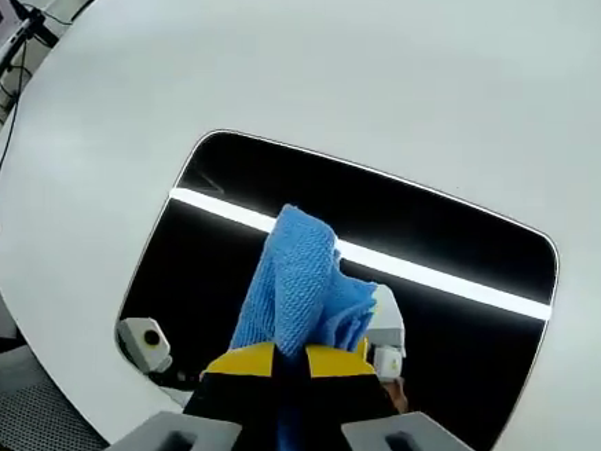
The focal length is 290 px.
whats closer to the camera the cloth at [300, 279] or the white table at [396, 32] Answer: the cloth
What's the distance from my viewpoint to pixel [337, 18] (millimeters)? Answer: approximately 200 millimeters
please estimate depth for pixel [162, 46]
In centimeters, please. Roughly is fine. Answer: approximately 24 centimeters
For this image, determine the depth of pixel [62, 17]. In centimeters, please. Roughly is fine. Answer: approximately 206 centimeters
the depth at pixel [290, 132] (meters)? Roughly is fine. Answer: approximately 0.17 meters
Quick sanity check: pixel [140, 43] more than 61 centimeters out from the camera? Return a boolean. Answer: false
